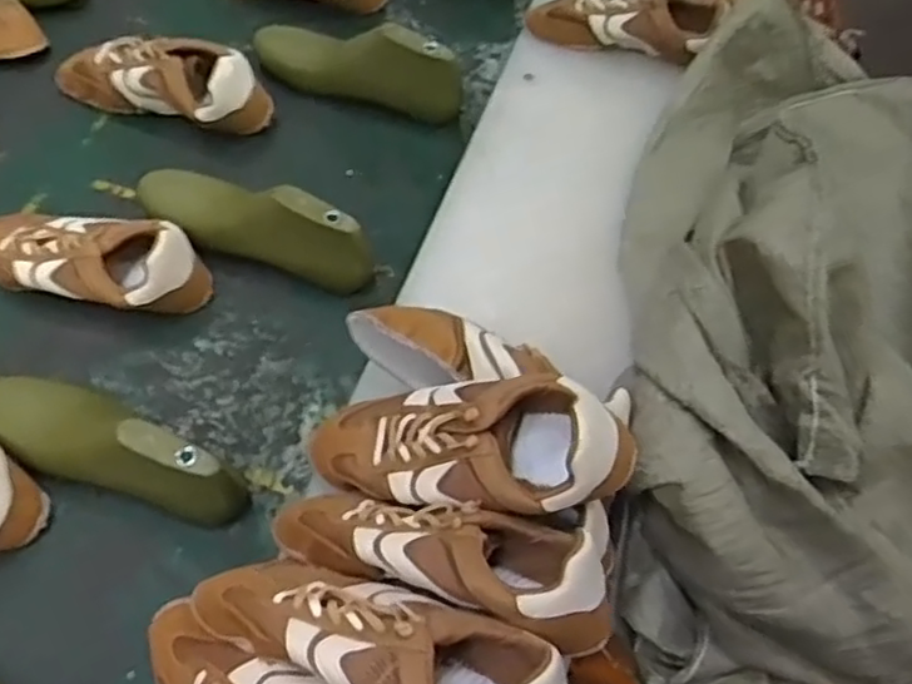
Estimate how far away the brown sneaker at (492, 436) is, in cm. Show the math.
Edges: (309, 444), (635, 444)
True size parallel to the image plane ≈ 24.4 cm
Apparent size = 635 - 309 = 326 px
Focal length ≈ 820 px
Depth = focal length · true size / apparent size = 820 · 24.4 / 326 = 61.4 cm
